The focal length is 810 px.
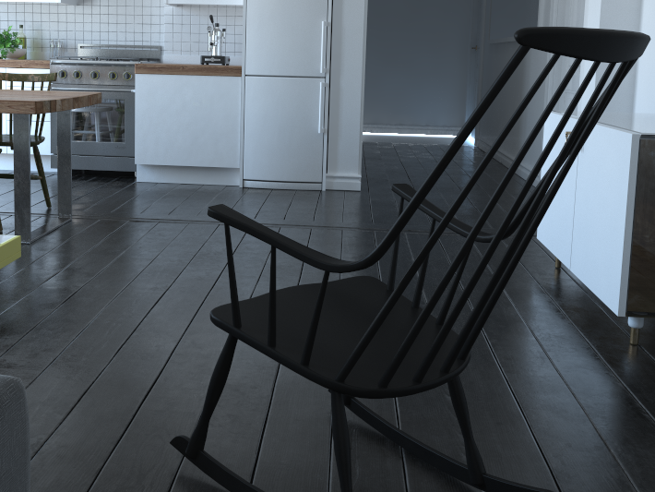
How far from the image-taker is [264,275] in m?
3.58

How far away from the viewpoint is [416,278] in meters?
3.64

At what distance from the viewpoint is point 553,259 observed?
408 centimetres

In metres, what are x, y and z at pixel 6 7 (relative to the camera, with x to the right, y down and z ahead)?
(-2.67, -1.97, 6.46)

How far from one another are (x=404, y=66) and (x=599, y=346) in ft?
26.2

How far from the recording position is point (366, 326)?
1842 millimetres

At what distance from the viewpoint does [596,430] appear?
2236 mm

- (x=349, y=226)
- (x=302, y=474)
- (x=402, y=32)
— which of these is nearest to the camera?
(x=302, y=474)

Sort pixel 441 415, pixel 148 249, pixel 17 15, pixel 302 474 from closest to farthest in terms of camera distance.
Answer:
pixel 302 474, pixel 441 415, pixel 148 249, pixel 17 15

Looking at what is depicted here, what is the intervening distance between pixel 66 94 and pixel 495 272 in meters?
3.44

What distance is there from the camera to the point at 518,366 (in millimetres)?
2664

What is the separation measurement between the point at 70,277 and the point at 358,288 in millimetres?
1800

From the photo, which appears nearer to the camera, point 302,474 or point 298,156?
point 302,474

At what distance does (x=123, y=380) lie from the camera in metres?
2.39

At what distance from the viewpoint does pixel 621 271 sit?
2.78 m

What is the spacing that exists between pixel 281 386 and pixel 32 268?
164 centimetres

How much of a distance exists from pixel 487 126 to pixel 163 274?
592 centimetres

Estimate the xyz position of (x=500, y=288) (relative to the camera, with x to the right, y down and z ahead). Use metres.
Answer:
(0.34, 0.08, 1.65)

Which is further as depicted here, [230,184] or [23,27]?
[23,27]

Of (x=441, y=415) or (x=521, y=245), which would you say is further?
(x=441, y=415)

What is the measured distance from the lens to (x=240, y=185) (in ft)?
19.3

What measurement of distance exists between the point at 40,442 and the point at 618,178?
2.00 meters

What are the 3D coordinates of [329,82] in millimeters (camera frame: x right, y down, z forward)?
(19, -1214, 5968)
